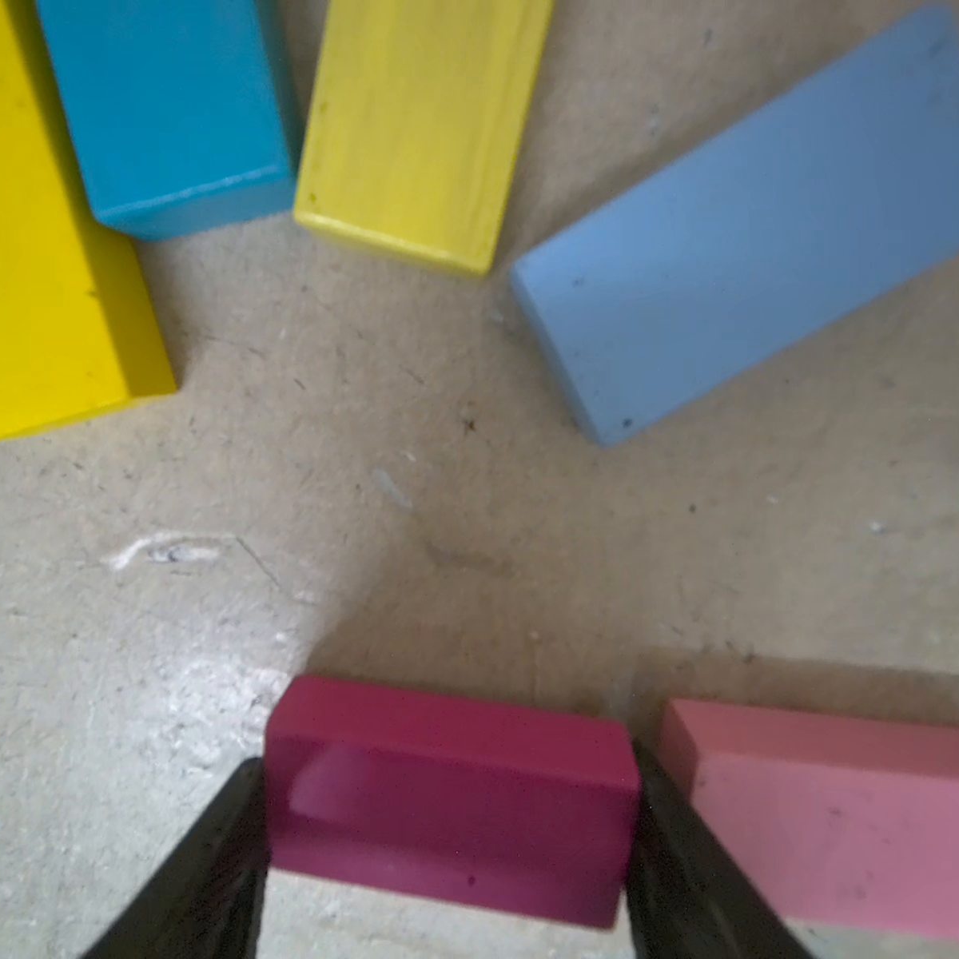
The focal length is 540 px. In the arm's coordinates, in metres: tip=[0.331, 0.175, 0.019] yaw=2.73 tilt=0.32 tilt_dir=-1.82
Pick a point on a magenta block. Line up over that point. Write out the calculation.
Magenta block: pixel (449, 798)
Where the gripper would land: (439, 785)
Offset right in the picture ~ 0.001 m
Offset up in the picture ~ 0.005 m (measured parallel to the ground, though from here the point appears below the landing spot)
Picture right, in the arm's axes = (cos(yaw), sin(yaw)) = (cos(2.73), sin(2.73)) = (-0.916, 0.400)
Picture up, in the arm's axes = (-sin(yaw), cos(yaw)) = (-0.400, -0.916)
Move = offset right * picture right + offset up * picture up = 0.001 * (-0.916, 0.400) + 0.005 * (-0.400, -0.916) = (-0.003, -0.004) m
Target = tip + move = (0.331, 0.175) + (-0.003, -0.004) = (0.328, 0.171) m
Distance to move = sqrt((-0.003)**2 + (-0.004)**2) = 0.005 m
Lined up to begin with (within 0.02 m)? 0.005 < 0.02, so yes
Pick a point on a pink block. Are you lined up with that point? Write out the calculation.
Pink block: pixel (868, 821)
Where the gripper would land: (439, 785)
Offset right in the picture ~ 0.069 m
Offset up in the picture ~ 0.000 m
Picture right, in the arm's axes = (cos(yaw), sin(yaw)) = (cos(2.73), sin(2.73)) = (-0.916, 0.400)
Picture up, in the arm's axes = (-sin(yaw), cos(yaw)) = (-0.400, -0.916)
Move = offset right * picture right + offset up * picture up = 0.069 * (-0.916, 0.400) + 0.000 * (-0.400, -0.916) = (-0.063, 0.028) m
Target = tip + move = (0.331, 0.175) + (-0.063, 0.028) = (0.268, 0.203) m
Distance to move = sqrt((-0.063)**2 + 0.028**2) = 0.069 m
Lined up (within 0.02 m)? 0.069 >= 0.02, so no
